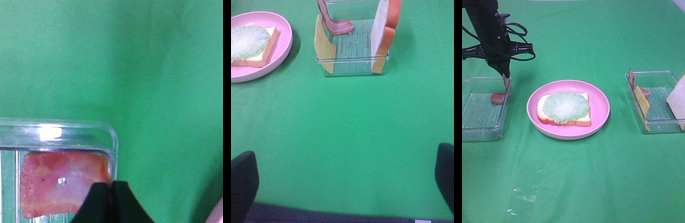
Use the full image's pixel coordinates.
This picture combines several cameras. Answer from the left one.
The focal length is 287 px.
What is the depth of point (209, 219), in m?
0.18
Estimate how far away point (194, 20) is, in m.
0.18
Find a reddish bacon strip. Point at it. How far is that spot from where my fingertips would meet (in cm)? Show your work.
Where the fingertips would meet: at (107, 202), depth: about 12.1 cm
Reddish bacon strip: at (53, 183), depth: about 18.9 cm
Forward = object depth - fingertip depth = 18.9 - 12.1 = 6.8 cm
Right of the fingertips: about -3.5 cm
Down from the fingertips: about 0.6 cm
Straight-line distance = sqrt(forward^2 + right^2 + down^2) = sqrt(6.8^2 + (-3.5)^2 + 0.6^2) = 7.7 cm
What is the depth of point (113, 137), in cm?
19.3
